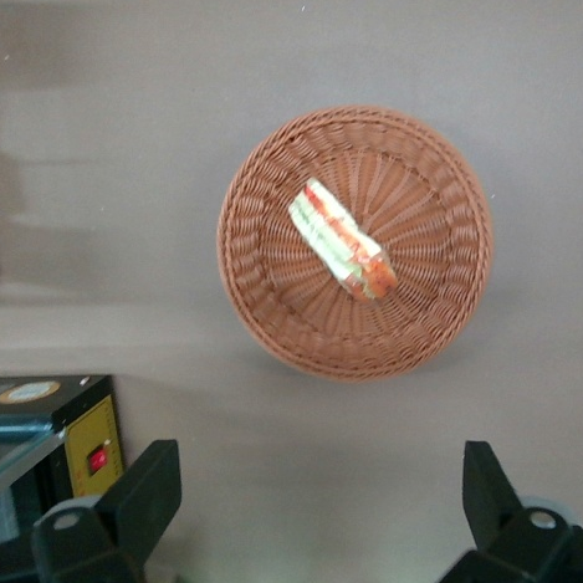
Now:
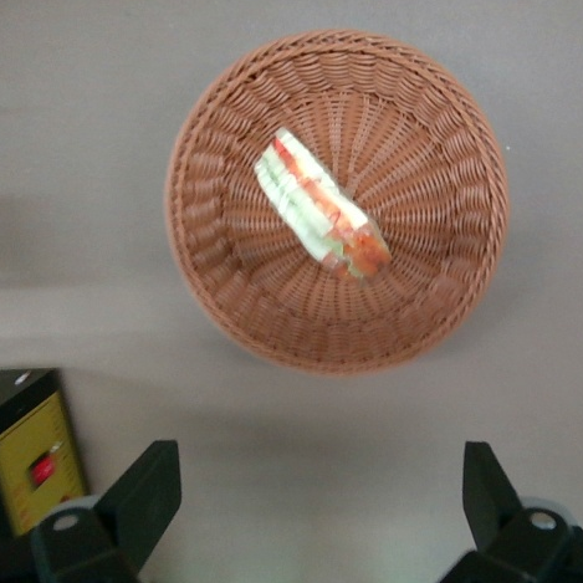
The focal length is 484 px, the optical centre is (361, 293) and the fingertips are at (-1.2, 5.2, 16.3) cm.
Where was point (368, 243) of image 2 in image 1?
[380, 268]
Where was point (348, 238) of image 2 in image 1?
[365, 263]
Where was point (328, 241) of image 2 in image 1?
[350, 265]
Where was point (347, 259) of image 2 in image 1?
[363, 280]
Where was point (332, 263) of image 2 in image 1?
[352, 283]
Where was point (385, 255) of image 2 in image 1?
[393, 280]
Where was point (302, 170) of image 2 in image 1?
[328, 211]
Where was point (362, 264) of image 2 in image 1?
[374, 286]
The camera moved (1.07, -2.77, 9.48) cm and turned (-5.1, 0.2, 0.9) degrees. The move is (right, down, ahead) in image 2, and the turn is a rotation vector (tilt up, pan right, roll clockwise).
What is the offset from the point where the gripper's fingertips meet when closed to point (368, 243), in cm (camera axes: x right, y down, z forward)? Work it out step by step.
In image 1: (380, 268)
Lens distortion: small
Corrected for the turn = (380, 268) rotated by (5.1, -0.2, -0.9) degrees = (378, 224)
Parallax in y = 224 - 243 = -19 px
Pixels from centre = 224 - 293 = -69 px
Depth = (focal length × move down - pixels from centre × move ahead) / parallax = (484 × (-2.77) - (-69) × 9.48) / (-19) = (-1340.68 - (-654.12)) / (-19) = -686.56 / (-19) = 36.1 cm
Right of the camera = (x - centre x) × depth / focal length = (368 - 361) × 36.1 / 484 = 0.5 cm
Down from the camera = (y - centre y) × depth / focal length = (243 - 293) × 36.1 / 484 = -3.7 cm
From the fingertips = (right, down, depth) - fingertips = (0.5, -3.7, 36.1) - (-1.2, 5.2, 16.3) = (1.7, -8.9, 19.8) cm
Between the fingers? no
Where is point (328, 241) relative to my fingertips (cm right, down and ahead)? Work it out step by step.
In image 1: (350, 265)
Lens distortion: small
Corrected for the turn = (350, 265) rotated by (5.1, -0.2, -0.9) degrees = (347, 222)
Parallax in x = 347 - 328 = 19 px
Pixels from centre = 347 - 361 = -14 px
Depth = (focal length × move right - pixels from centre × move ahead) / parallax = (484 × 1.07 - (-14) × 9.48) / 19 = (517.88 - (-132.72)) / 19 = 650.6 / 19 = 34.2 cm
Right of the camera = (x - centre x) × depth / focal length = (328 - 361) × 34.2 / 484 = -2.3 cm
Down from the camera = (y - centre y) × depth / focal length = (241 - 293) × 34.2 / 484 = -3.7 cm
From the fingertips = (right, down, depth) - fingertips = (-2.3, -3.7, 34.2) - (-1.2, 5.2, 16.3) = (-1.1, -8.9, 17.9) cm
Between the fingers? no
